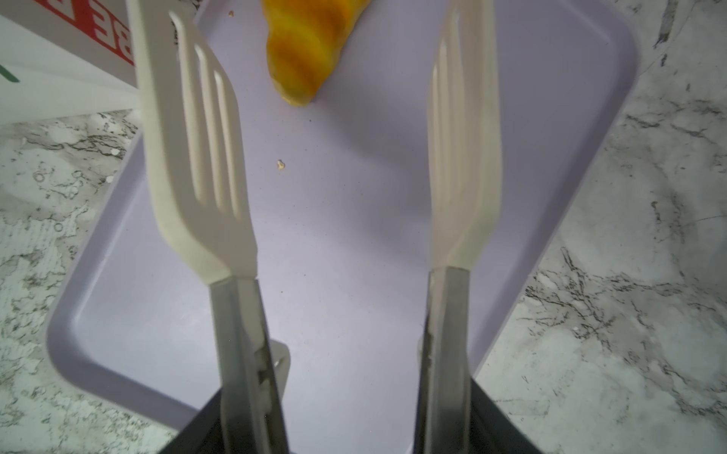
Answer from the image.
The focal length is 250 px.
(1) The spot at (159, 297) from the spot at (153, 399), distance?
A) 33 mm B) 66 mm
Solution: B
(2) does the camera sit more than 450 mm from the spot at (376, 355)
A) No B) Yes
Solution: A
(3) How far from the camera would you say the spot at (306, 56) is?
A) 142 mm B) 296 mm C) 68 mm D) 33 mm
Solution: A
(4) Find the distance between the spot at (202, 383) and the camera.
A) 116 mm B) 179 mm
Solution: B
(5) Check: the spot at (564, 308) nearer than 83 mm to camera?
A) No B) Yes
Solution: A
(6) Estimate, in the real 3D scene, the distance from the spot at (202, 383) to the spot at (376, 355).
A) 194 mm B) 124 mm
Solution: B
(7) What's the 3D distance the spot at (600, 331) to the spot at (564, 308)?
A) 40 mm B) 22 mm
Solution: A
(8) whats closer to the camera the spot at (159, 297) or the spot at (600, 331)
A) the spot at (600, 331) B) the spot at (159, 297)
Solution: B
